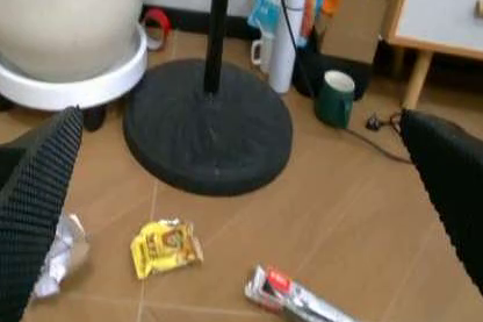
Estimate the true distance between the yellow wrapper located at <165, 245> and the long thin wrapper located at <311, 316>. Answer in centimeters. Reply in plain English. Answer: The yellow wrapper located at <165, 245> and the long thin wrapper located at <311, 316> sit about 26.8 centimeters from each other.
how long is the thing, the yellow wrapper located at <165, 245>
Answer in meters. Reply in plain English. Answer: In real life, the yellow wrapper located at <165, 245> is about 0.119 meters long.
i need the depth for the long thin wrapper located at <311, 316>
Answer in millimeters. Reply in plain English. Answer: The long thin wrapper located at <311, 316> is at a depth of 606 millimeters.
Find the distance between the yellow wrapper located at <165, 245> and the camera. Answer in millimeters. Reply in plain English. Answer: The range from the camera to the yellow wrapper located at <165, 245> is 694 millimeters.
